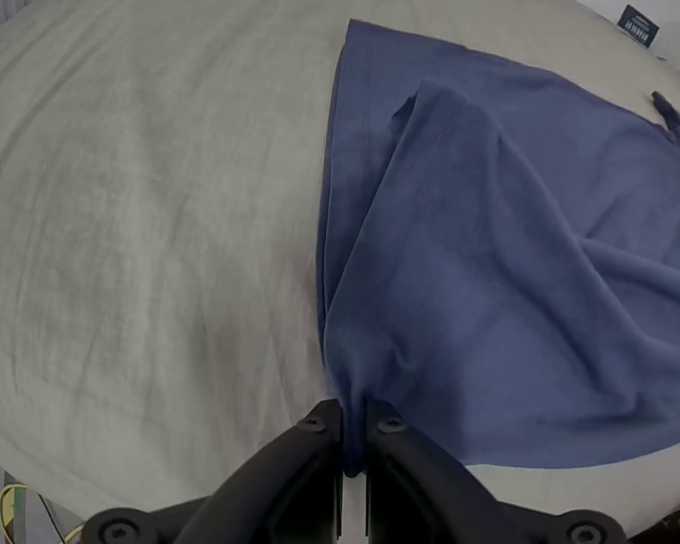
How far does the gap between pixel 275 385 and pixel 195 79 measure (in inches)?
7.84

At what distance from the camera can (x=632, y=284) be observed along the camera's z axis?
0.478 ft

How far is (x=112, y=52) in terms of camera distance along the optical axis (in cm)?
19.6

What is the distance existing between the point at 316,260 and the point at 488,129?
0.443ft

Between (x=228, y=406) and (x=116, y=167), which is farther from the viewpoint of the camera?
(x=116, y=167)

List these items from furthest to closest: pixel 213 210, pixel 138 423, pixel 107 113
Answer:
pixel 107 113 → pixel 213 210 → pixel 138 423

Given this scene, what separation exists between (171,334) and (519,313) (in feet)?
0.509

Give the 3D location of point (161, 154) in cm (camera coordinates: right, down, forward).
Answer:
(-9.8, -6.3, 15.2)

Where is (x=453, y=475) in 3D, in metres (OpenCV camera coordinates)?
(0.026, 0.049, 0.064)

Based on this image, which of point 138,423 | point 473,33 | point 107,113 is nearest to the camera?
point 138,423

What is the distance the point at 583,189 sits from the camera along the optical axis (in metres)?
0.171

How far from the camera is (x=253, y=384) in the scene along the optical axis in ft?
0.368

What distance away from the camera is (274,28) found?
8.46 inches

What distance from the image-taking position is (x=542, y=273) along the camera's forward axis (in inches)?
5.69

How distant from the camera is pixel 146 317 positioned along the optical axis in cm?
11.7

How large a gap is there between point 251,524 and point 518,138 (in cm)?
23.5

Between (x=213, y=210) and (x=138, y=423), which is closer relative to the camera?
(x=138, y=423)

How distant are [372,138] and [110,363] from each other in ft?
0.558

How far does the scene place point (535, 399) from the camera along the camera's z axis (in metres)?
0.125

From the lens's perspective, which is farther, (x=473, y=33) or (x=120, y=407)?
(x=473, y=33)

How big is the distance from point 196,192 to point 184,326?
0.066m

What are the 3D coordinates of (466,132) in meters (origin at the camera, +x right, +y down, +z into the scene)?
(0.075, -0.084, 0.173)

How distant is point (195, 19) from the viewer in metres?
0.219
